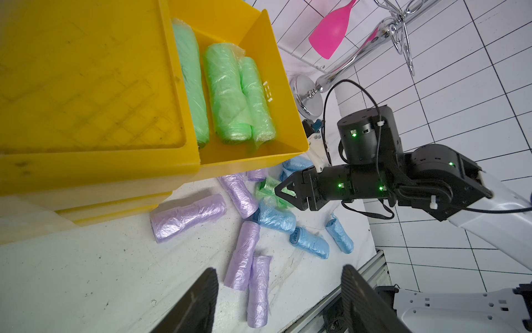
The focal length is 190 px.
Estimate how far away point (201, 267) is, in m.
0.306
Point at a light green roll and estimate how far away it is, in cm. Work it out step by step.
Location: (263, 128)
Endpoints: (242, 57), (266, 141)
Span in pixels = sqrt((266 - 242)**2 + (141 - 57)**2) = 87 px
Real span ~ 10.4 cm
Distance from the camera = focal length * real span / span in pixels = 190 * 10.4 / 87 = 22.7 cm
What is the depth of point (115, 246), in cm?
24.6
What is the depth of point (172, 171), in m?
0.112
